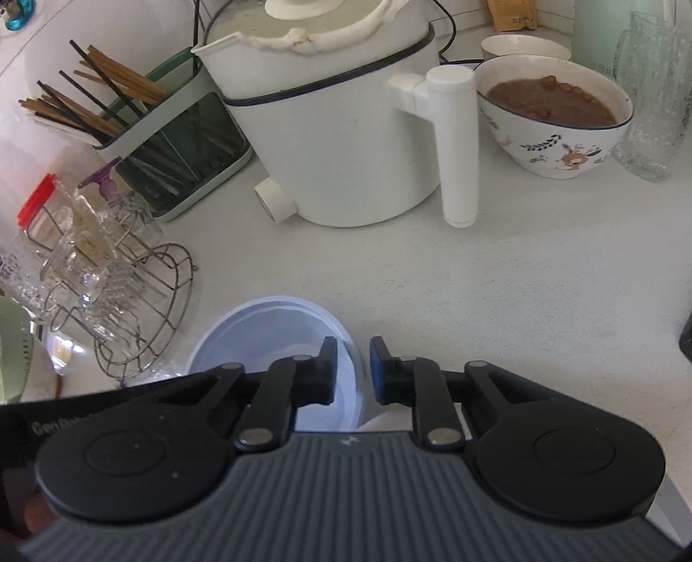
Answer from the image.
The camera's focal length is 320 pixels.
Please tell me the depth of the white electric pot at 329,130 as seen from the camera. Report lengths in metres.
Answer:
0.182 m.
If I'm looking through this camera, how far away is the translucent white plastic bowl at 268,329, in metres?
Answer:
0.183 m.
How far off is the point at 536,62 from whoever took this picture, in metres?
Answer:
0.236 m.
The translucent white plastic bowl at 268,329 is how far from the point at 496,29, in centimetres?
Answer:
70.0 cm.
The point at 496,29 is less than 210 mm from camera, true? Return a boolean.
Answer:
False
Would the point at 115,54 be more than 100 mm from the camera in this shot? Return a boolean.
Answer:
True
